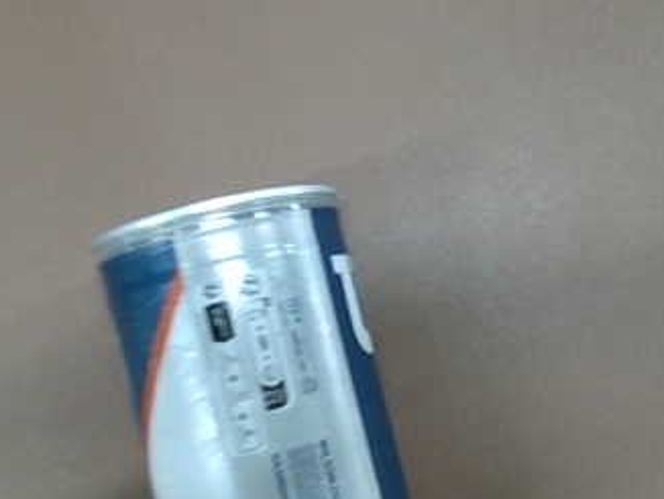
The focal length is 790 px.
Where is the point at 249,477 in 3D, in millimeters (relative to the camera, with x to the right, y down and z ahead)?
(-22, 60, 206)

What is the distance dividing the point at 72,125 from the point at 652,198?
205 mm

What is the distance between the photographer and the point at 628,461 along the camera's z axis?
0.266 metres

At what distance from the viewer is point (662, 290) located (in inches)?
10.56

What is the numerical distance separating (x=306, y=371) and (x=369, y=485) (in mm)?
37

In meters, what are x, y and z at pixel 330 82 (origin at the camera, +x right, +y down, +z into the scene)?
(0.000, -0.058, 0.280)

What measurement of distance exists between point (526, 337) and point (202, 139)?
0.133 meters

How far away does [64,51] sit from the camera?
287 mm

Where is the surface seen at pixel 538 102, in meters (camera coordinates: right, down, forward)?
(0.072, -0.051, 0.275)

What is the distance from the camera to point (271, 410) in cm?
20.8

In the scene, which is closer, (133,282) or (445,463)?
(133,282)

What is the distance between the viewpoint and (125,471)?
10.90 inches

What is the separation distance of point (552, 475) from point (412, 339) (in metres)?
0.068

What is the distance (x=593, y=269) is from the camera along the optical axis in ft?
0.887

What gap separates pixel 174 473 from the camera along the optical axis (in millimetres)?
213

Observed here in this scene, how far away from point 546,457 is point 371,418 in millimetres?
81

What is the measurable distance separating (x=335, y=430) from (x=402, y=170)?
10.3 cm

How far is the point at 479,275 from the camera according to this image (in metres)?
0.273

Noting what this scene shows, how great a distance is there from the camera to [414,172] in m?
0.277

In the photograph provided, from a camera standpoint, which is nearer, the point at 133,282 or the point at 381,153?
the point at 133,282

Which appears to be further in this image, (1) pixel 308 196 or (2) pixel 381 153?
(2) pixel 381 153
